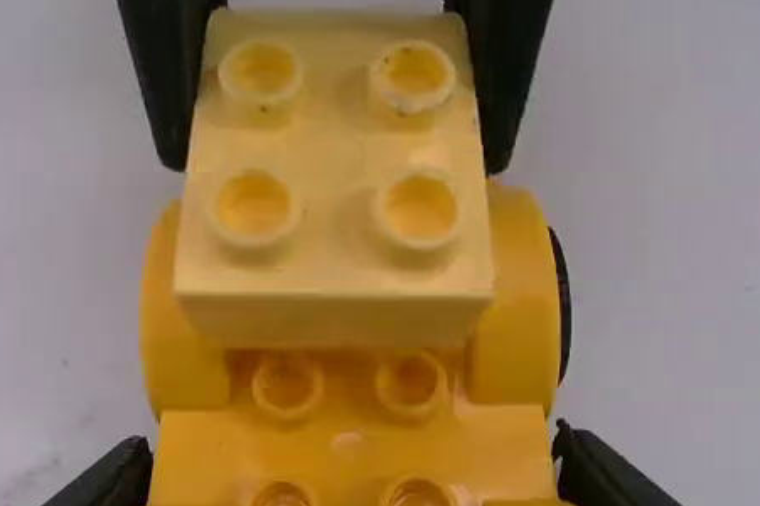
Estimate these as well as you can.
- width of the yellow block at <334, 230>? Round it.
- 3 centimeters.
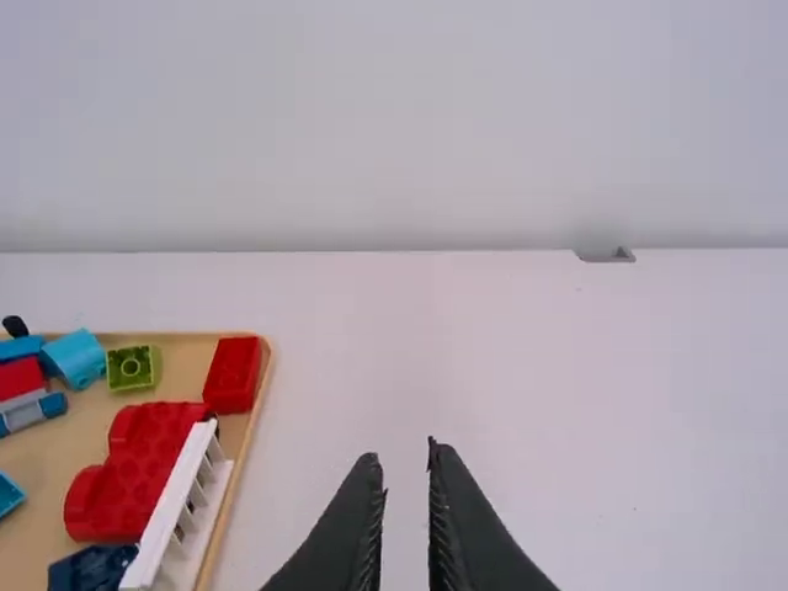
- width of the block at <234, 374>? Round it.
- 4 centimeters.
